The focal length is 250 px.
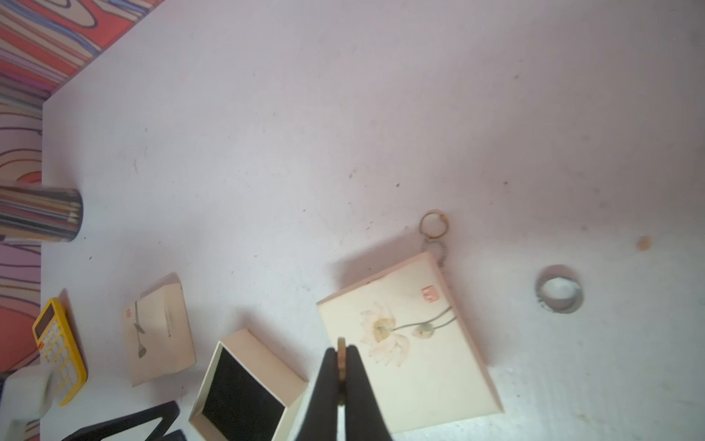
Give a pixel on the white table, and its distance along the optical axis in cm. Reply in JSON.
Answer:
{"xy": [343, 114], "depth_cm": 22.9}

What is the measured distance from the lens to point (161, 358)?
273mm

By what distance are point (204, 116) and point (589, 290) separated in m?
0.390

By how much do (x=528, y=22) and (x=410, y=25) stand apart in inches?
3.37

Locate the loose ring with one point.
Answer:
[559, 289]

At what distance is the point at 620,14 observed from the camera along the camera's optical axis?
0.515 ft

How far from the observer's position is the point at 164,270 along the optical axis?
313 millimetres

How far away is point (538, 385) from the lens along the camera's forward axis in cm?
15.9

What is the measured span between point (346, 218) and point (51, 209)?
467 millimetres

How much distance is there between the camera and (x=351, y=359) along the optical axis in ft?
0.279

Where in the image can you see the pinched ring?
[341, 366]

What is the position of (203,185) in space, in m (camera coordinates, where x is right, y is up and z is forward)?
(-0.165, 0.038, 0.296)

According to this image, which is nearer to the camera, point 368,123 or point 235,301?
point 368,123

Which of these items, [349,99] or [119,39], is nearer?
[349,99]

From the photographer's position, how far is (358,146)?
0.221 m

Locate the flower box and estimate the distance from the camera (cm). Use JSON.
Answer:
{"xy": [410, 344], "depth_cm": 15.7}

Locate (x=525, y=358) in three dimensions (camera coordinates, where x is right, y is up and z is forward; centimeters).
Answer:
(12.2, -8.5, 16.3)

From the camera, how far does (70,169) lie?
1.405 feet

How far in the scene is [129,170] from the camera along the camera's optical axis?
1.172 feet

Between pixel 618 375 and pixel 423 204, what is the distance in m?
0.146

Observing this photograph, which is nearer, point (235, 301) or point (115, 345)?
point (235, 301)
